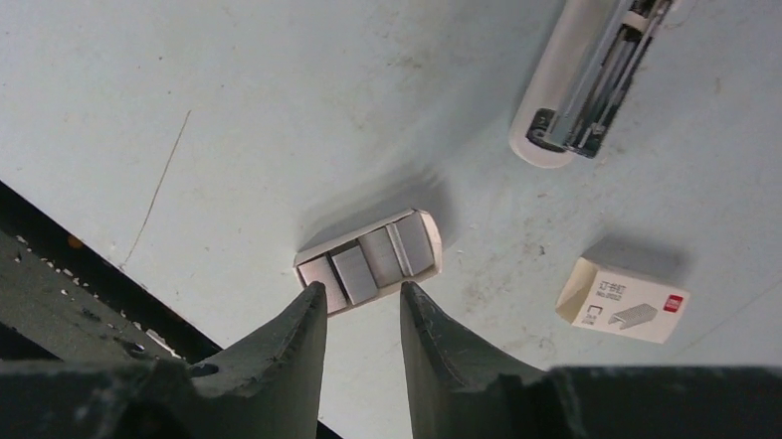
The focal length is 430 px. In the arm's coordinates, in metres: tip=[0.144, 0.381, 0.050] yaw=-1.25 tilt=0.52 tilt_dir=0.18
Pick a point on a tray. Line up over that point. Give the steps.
Tray: pixel (309, 269)
Where the gripper would land: (356, 256)
Error right in the picture ≈ -0.019 m
Error up in the picture ≈ -0.006 m
Picture right, in the arm's axes = (cos(yaw), sin(yaw)) = (cos(-1.25), sin(-1.25)) = (0.315, -0.949)
Picture up, in the arm's axes = (-sin(yaw), cos(yaw)) = (0.949, 0.315)
Move = error right * picture right + error up * picture up = -0.019 * (0.315, -0.949) + (-0.006) * (0.949, 0.315) = (-0.012, 0.016) m
Target = tip + move = (0.144, 0.381) + (-0.012, 0.016) = (0.132, 0.397) m
Distance to move = sqrt((-0.012)^2 + 0.016^2) = 0.02000 m
Lined up to begin with (within 0.02 m)? 0.02000 >= 0.02, so no
